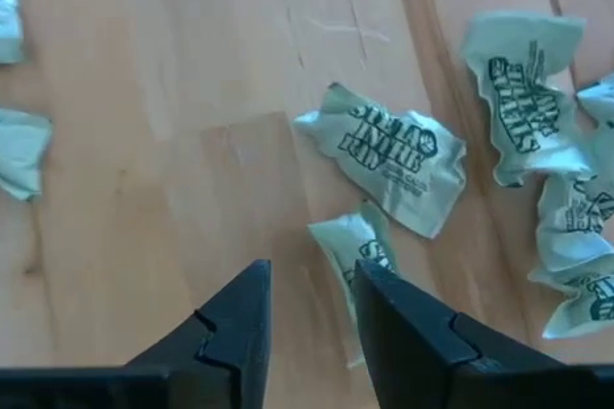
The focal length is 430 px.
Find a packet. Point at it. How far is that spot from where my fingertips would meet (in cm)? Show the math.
Where the fingertips would meet: pixel (322, 283), depth ≈ 10.9 cm
Packet: pixel (396, 153), depth ≈ 12.5 cm
Forward = object depth - fingertip depth = 12.5 - 10.9 = 1.6 cm
Right of the fingertips ≈ 2.3 cm
Down from the fingertips ≈ -3.5 cm
Distance = sqrt(forward^2 + right^2 + down^2) = sqrt(1.6^2 + 2.3^2 + (-3.5)^2) = 4.5 cm
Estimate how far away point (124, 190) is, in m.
0.138
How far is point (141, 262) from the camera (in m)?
0.137
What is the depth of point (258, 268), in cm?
10.0
